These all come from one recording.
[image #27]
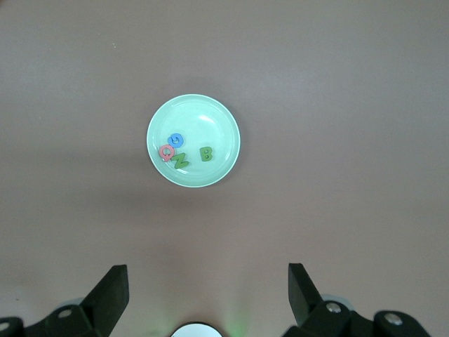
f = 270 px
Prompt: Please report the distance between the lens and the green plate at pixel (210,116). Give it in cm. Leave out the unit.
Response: 58.9

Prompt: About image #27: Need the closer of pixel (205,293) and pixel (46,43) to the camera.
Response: pixel (46,43)

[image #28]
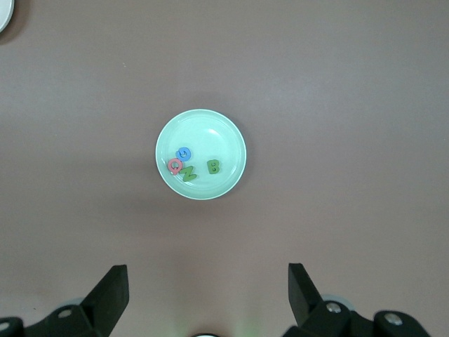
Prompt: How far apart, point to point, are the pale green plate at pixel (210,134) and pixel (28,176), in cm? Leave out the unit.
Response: 45.3

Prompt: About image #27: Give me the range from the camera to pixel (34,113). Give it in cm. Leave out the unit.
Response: 58.9

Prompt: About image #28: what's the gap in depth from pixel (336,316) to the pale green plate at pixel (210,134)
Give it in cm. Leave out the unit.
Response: 50.6

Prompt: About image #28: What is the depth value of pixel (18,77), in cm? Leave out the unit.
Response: 60.7

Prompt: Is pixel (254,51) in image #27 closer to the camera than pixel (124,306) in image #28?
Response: No.

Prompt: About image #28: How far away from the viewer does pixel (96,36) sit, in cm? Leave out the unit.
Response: 58.5

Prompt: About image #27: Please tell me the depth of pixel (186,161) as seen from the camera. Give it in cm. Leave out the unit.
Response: 60.3

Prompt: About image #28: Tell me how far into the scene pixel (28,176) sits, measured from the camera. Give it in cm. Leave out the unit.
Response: 64.5

